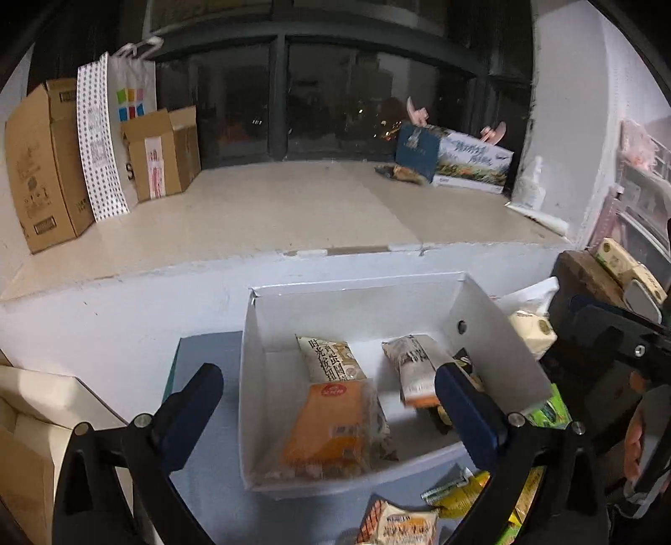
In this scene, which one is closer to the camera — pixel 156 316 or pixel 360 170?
pixel 156 316

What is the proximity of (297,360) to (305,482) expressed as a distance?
0.695ft

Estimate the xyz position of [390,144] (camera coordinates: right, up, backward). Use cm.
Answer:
(20.2, 49.2, -75.3)

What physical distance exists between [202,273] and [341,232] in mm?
198

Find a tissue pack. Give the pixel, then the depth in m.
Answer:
(533, 327), 0.293 m

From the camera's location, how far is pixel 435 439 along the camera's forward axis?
9.89 inches

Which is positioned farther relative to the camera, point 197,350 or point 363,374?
point 197,350

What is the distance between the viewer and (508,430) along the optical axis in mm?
60

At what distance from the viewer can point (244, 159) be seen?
0.691m

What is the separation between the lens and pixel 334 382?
0.840 feet

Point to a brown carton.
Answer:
(29, 453)

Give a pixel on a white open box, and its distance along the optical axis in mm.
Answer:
(499,356), 257 mm

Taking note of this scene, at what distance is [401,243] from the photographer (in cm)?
35.0

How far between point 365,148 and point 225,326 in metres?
0.705

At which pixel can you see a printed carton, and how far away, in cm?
(470,159), 57.6 cm

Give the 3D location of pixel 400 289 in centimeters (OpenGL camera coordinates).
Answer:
(8.7, 0.1, -31.3)

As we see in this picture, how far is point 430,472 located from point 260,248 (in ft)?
1.123

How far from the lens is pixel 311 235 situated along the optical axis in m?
0.352

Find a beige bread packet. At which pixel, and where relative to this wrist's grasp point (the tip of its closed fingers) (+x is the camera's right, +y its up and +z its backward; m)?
(327, 356), offset (-0.003, -0.043, -0.166)

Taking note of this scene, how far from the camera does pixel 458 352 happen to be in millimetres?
324

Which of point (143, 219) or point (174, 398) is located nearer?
point (174, 398)

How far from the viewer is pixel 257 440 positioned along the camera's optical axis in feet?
0.622

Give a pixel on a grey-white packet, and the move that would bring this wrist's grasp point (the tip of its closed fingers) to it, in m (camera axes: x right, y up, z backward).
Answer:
(413,365), offset (0.086, -0.043, -0.120)
